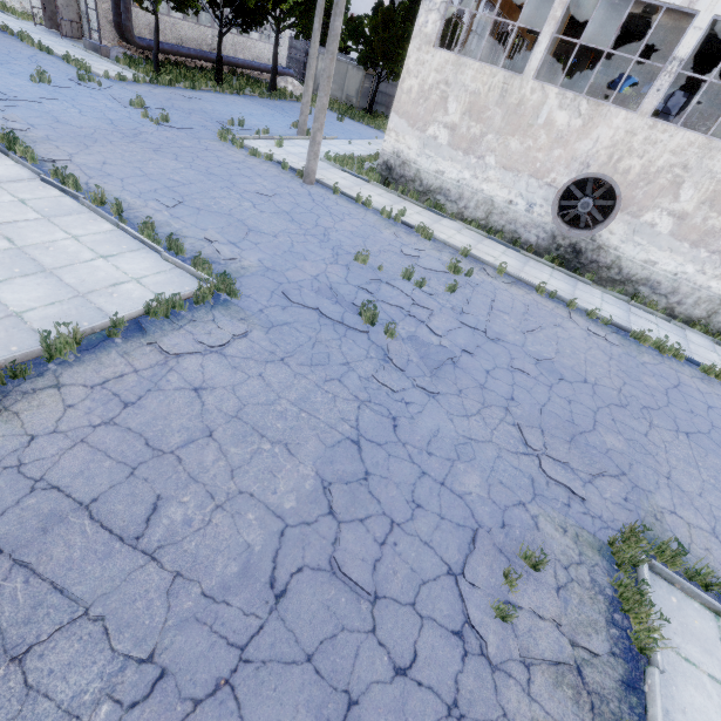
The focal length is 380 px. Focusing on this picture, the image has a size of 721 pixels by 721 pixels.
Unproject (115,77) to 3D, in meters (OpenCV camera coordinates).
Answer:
(-13.00, -15.01, 19.72)

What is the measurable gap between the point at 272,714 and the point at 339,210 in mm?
13506

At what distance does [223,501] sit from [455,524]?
314 centimetres

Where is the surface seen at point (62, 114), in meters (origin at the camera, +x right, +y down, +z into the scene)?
(-10.87, -9.00, 13.56)

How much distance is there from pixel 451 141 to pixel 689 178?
8.44 m

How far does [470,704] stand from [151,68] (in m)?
32.9

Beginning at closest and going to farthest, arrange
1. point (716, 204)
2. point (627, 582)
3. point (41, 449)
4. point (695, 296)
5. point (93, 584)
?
point (93, 584) → point (41, 449) → point (627, 582) → point (716, 204) → point (695, 296)

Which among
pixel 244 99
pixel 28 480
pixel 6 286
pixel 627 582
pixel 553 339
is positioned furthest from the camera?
pixel 244 99

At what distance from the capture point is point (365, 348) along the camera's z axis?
25.6 ft

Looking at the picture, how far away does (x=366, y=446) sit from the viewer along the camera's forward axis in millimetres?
5888

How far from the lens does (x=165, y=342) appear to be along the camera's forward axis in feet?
20.6

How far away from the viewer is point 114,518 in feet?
13.7

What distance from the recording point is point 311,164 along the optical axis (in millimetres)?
14528

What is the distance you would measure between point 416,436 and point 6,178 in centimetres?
1143

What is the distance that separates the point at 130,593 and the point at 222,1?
32.7m

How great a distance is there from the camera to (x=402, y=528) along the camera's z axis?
5.02 meters

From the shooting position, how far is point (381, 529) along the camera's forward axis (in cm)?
493

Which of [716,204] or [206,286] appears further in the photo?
[716,204]

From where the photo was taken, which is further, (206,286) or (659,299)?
(659,299)

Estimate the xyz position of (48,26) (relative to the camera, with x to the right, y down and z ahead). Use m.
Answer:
(-21.14, -22.68, 25.14)

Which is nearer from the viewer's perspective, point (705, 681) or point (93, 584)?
point (93, 584)

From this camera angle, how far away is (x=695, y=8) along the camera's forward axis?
11.0 m

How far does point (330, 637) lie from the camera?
389 cm
